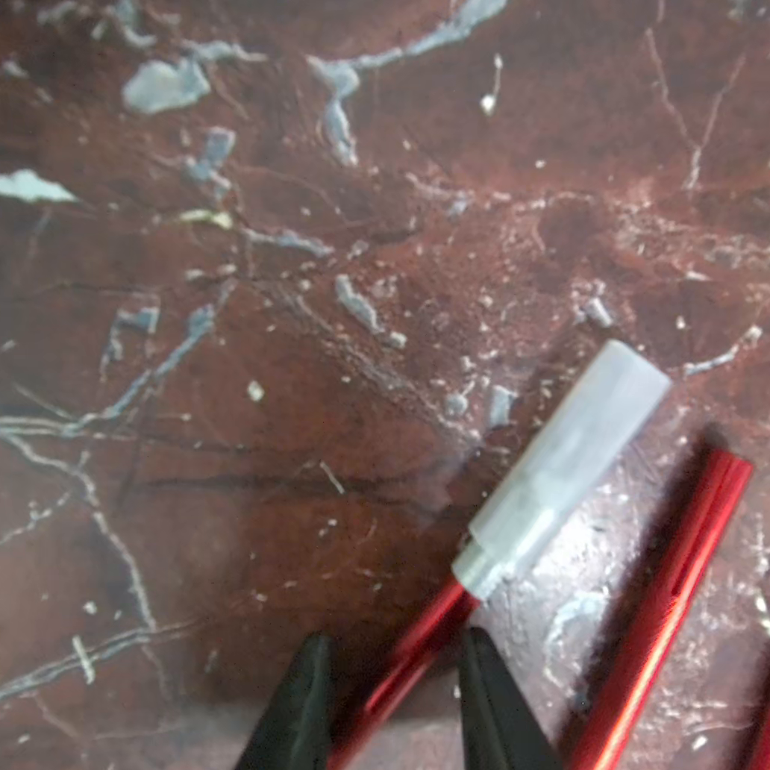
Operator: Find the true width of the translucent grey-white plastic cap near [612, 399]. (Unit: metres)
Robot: Around 0.014 m.
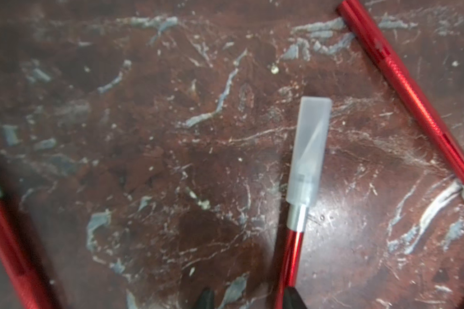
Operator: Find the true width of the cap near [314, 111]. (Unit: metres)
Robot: Around 0.013 m.
